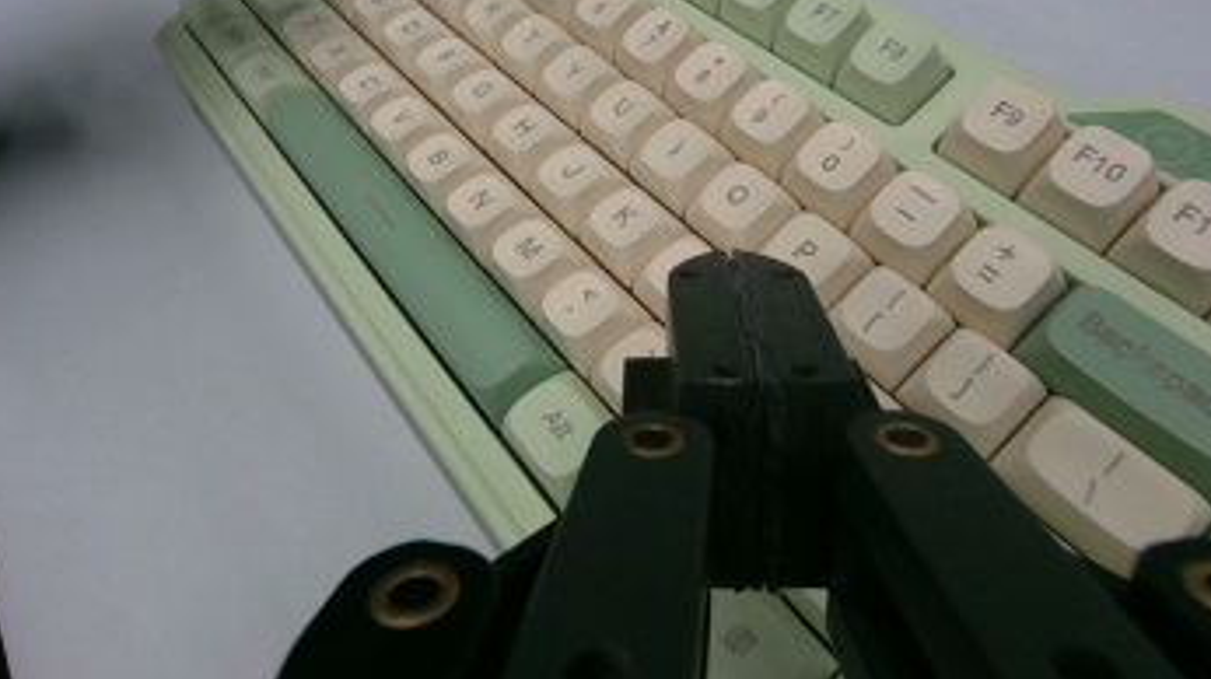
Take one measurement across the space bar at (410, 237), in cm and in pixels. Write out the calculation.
Real span ≈ 1.7 cm
Edges: (373, 270), (434, 218)
Apparent span = √((434 − 373)² + (270 − 218)²) = 80 px
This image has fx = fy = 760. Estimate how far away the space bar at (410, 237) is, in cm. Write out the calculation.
Distance from the camera = focal length × real span ÷ apparent span = 760 × 1.7 ÷ 80 = 16.1 cm
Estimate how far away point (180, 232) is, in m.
0.221
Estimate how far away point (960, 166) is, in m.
0.152
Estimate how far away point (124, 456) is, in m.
0.182
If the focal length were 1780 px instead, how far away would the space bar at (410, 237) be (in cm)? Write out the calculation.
Distance from the camera = focal length × real span ÷ apparent span = 1780 × 1.7 ÷ 80 = 37.8 cm
